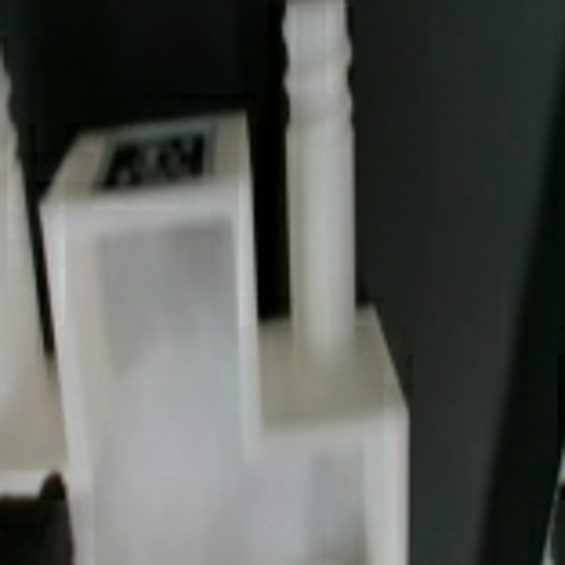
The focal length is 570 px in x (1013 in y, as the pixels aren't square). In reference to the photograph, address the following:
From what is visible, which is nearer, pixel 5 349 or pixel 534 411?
pixel 5 349

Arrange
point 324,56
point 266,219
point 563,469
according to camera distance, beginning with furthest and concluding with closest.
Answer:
point 563,469
point 266,219
point 324,56

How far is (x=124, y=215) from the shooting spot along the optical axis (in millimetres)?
109

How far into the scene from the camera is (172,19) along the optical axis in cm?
12.8

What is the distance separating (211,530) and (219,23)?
76 mm

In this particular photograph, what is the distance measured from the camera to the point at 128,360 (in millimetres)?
142

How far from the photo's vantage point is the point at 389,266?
0.481 feet

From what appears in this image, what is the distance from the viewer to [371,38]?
13.4 centimetres

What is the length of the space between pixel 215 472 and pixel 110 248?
0.043 m

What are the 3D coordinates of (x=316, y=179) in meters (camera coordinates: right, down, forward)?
(0.008, -0.013, 0.125)

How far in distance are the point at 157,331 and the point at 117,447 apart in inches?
0.82

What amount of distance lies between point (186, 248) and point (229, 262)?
1.1 centimetres

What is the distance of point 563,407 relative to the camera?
0.526ft

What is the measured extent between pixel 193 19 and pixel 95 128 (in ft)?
0.089

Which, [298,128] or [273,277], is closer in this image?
[298,128]

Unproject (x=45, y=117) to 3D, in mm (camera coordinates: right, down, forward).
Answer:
(-55, -21, 130)

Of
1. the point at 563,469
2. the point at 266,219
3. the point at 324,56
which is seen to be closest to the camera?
the point at 324,56

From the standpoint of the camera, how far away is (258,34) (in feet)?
0.430

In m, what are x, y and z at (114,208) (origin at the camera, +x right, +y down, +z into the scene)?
(-0.032, -0.008, 0.108)

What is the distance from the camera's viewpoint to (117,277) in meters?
0.137

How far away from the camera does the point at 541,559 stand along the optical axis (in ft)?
0.559

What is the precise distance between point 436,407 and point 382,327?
0.82 inches
